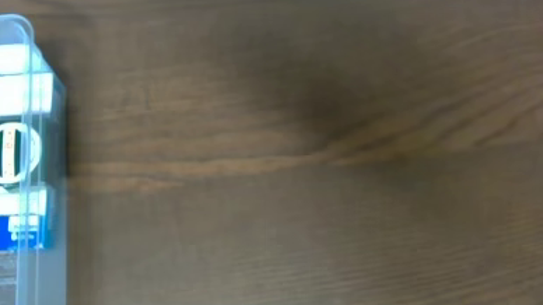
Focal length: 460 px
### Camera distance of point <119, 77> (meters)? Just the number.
0.465

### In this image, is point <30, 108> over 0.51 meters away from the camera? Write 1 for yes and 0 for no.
0

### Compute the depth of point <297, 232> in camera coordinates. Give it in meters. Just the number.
0.421

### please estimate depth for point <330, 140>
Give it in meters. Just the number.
0.451

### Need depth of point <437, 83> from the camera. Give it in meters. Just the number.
0.474

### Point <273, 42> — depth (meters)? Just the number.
0.484

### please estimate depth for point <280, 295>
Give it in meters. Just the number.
0.402

